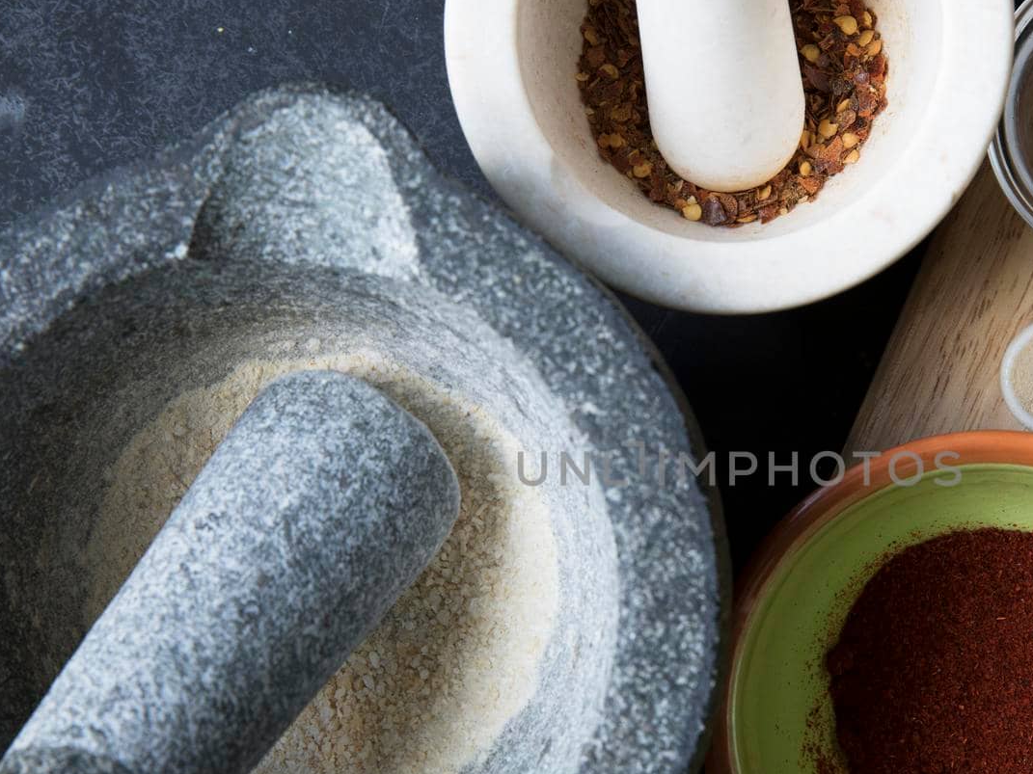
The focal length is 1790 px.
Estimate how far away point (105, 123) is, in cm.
38.4
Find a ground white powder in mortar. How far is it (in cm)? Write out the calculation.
Pixel: (421, 636)
Opposite edges: (203, 391), (486, 752)
Apparent size = √((486 - 203)² + (752 - 391)²) = 459 px
Actual size ≈ 8.4 cm
Depth = focal length × actual size / apparent size = 1790 × 8.4 / 459 = 32.8 cm
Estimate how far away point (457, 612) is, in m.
0.331
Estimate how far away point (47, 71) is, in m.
0.384
